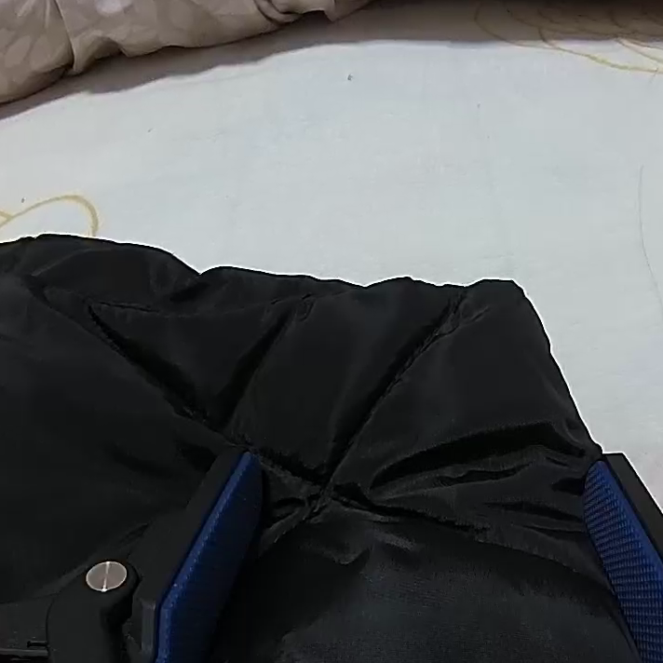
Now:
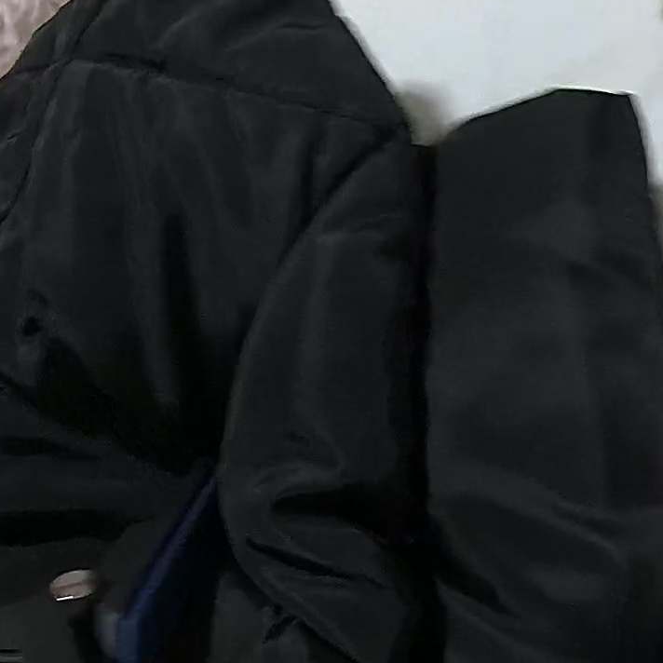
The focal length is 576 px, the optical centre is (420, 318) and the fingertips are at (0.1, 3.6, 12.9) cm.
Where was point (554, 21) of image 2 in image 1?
out of view
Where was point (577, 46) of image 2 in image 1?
out of view
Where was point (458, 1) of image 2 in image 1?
[632, 286]
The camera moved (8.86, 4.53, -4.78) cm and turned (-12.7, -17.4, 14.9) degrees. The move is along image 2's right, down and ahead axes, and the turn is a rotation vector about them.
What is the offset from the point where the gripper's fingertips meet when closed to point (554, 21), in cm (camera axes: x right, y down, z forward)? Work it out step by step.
Match in image 1: out of view, so can't triangulate
Depth by eye ≈ 16.0 cm
Right of the camera ≈ 4.2 cm
Down from the camera ≈ -9.3 cm
Offset = (right, down, depth) - fingertips = (4.2, -9.3, 16.0) - (0.1, 3.6, 12.9) = (4.1, -12.9, 3.1) cm
Would the fingertips close on that exact spot? no
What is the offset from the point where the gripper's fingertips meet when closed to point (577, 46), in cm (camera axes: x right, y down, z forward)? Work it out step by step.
Match in image 1: out of view, so can't triangulate
Depth by eye ≈ 15.2 cm
Right of the camera ≈ 4.7 cm
Down from the camera ≈ -8.1 cm
Offset = (right, down, depth) - fingertips = (4.7, -8.1, 15.2) - (0.1, 3.6, 12.9) = (4.6, -11.7, 2.3) cm
Would the fingertips close on that exact spot? no
